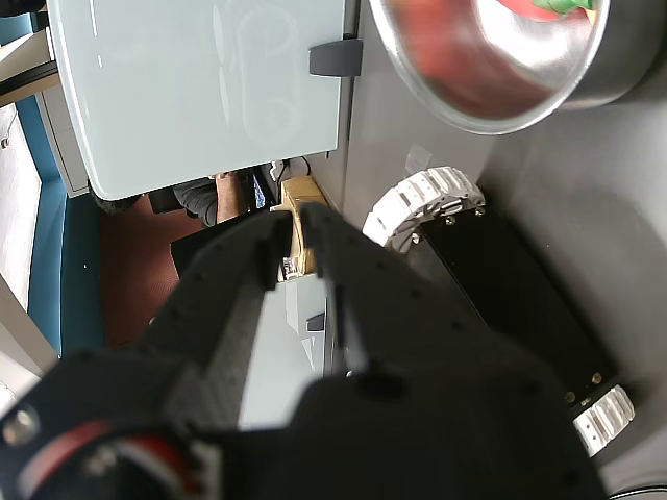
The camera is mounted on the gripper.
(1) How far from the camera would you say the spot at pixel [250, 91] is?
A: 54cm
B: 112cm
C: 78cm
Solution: A: 54cm
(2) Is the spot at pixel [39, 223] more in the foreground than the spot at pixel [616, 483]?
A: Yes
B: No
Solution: B: No
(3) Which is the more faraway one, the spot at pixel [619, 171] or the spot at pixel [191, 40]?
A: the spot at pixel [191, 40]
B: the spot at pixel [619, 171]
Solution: A: the spot at pixel [191, 40]
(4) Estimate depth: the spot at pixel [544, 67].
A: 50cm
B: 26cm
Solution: B: 26cm
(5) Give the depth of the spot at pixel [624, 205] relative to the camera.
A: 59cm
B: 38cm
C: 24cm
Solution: C: 24cm
